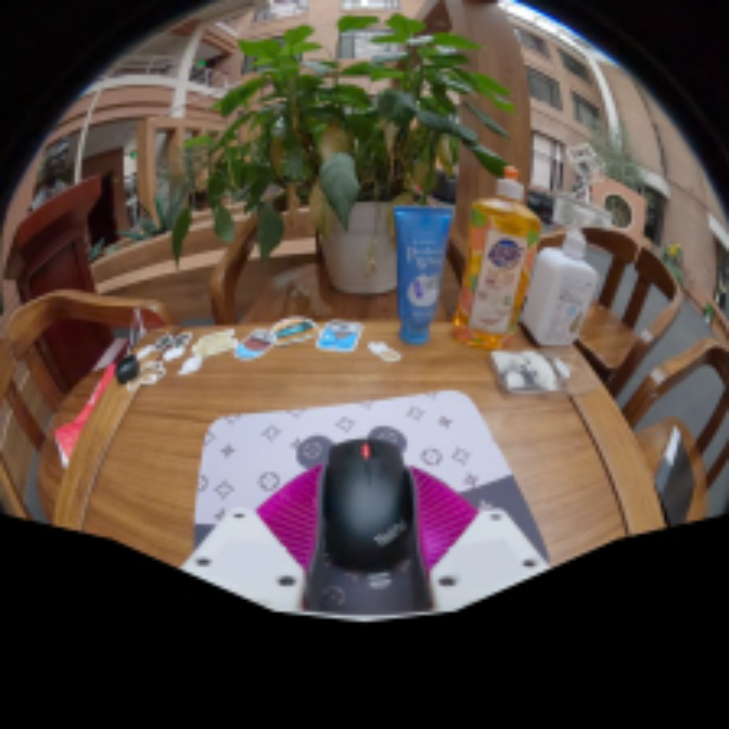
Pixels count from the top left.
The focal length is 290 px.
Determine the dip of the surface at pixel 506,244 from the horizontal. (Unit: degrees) 89°
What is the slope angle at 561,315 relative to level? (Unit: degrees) 90°
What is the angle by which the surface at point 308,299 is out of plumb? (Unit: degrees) 88°
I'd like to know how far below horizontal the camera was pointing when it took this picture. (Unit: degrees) 40°
